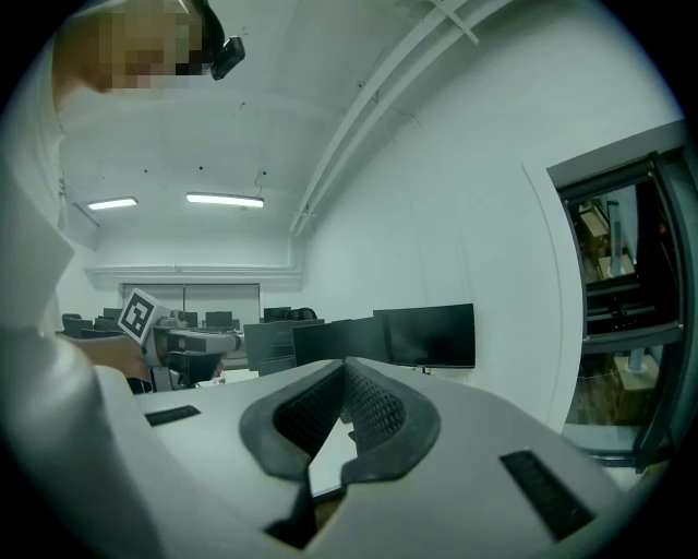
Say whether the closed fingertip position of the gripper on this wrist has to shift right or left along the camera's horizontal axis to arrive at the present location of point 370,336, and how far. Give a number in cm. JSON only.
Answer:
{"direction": "right", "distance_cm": 13.0}

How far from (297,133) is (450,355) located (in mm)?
2679

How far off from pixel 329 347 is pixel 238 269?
277.9 centimetres

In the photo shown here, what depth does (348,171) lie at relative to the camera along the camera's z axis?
2.076 metres

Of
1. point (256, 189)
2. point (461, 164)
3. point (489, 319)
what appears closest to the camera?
point (489, 319)

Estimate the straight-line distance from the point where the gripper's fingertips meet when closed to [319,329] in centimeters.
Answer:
73.3

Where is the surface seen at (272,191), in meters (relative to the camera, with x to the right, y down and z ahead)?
(-1.376, -1.513, 2.618)

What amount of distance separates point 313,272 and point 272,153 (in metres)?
2.172

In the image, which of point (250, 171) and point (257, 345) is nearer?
point (257, 345)

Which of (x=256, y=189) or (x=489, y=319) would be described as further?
(x=256, y=189)

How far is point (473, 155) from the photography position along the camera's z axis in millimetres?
711

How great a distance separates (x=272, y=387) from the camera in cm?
6.0

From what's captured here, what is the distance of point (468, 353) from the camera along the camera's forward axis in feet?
2.417

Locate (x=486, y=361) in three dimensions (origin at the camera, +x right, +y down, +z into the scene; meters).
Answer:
(0.744, 0.463, 0.678)

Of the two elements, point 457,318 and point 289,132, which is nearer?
point 457,318

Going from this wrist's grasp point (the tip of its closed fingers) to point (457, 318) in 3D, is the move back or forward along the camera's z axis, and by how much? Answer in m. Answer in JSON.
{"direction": "forward", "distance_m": 0.691}

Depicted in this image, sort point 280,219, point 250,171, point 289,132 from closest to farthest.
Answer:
point 289,132 < point 250,171 < point 280,219

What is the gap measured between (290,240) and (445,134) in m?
3.074

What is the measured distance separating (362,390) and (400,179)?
1.533 metres

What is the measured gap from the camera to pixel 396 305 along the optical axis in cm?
133.1

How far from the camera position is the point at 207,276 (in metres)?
2.551

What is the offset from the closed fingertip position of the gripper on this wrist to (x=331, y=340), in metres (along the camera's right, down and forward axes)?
(-0.085, 0.274, 0.703)

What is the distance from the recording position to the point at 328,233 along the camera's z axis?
259.7 centimetres

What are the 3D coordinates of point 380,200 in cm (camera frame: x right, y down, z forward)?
(30.2, -73.6, 151.0)

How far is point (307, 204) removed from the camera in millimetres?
2575

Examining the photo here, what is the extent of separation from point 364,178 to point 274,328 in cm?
176.4

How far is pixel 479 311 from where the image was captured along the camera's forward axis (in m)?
0.752
